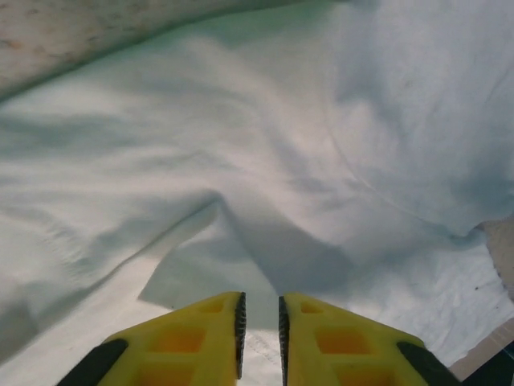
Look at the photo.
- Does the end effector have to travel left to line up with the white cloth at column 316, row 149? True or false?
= false
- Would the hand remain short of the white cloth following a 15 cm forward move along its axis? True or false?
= false
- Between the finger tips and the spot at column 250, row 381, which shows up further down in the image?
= the spot at column 250, row 381
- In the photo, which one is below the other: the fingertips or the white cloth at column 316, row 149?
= the fingertips
